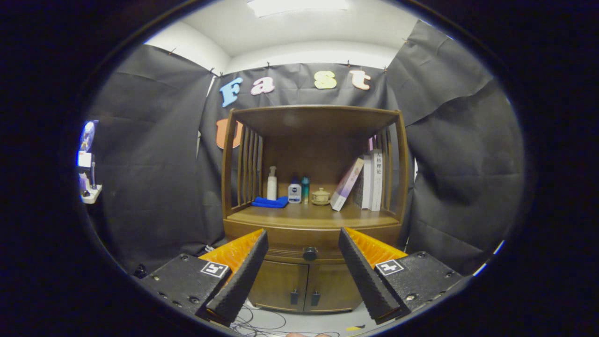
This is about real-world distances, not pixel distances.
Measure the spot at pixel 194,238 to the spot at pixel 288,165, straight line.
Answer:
It's about 46.0in.
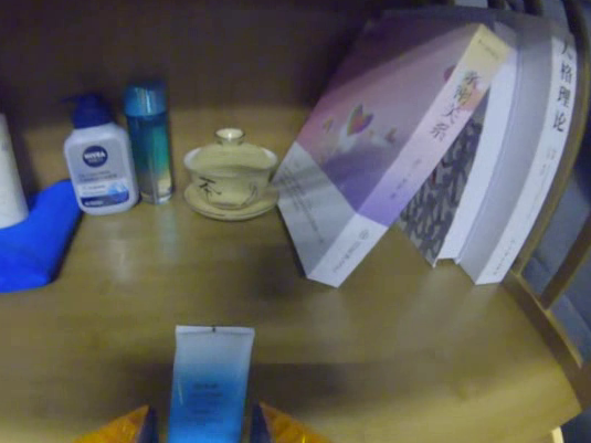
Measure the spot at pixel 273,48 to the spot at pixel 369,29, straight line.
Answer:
It's about 3.7in.
